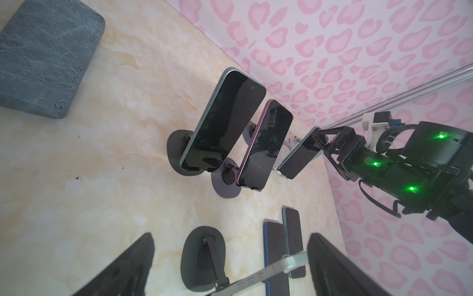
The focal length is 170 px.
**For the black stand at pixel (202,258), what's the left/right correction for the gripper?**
left: 1.6 in

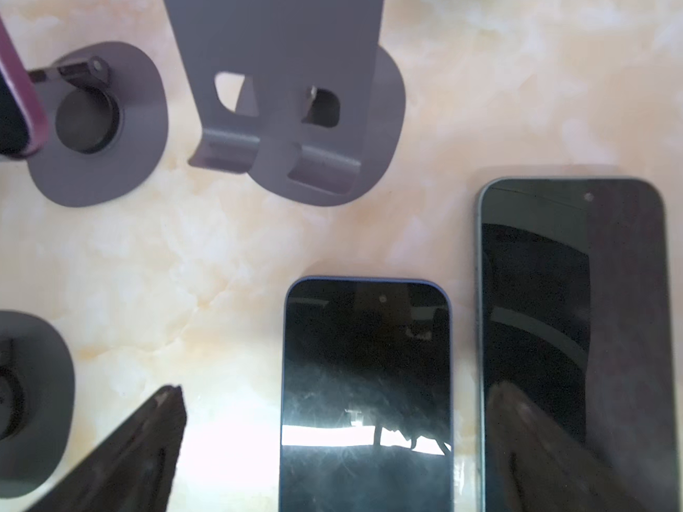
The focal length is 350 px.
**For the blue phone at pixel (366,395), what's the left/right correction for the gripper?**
right: 0.6 in

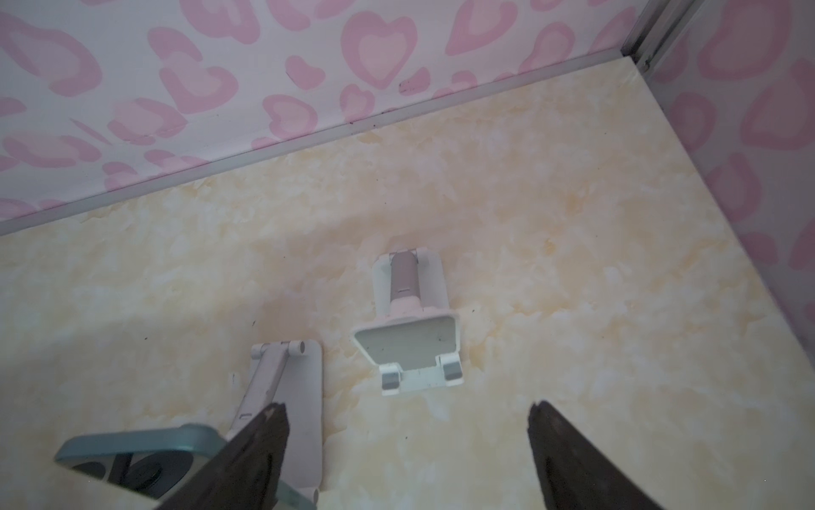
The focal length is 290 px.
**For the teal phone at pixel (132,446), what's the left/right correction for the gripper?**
left: 4.3 in

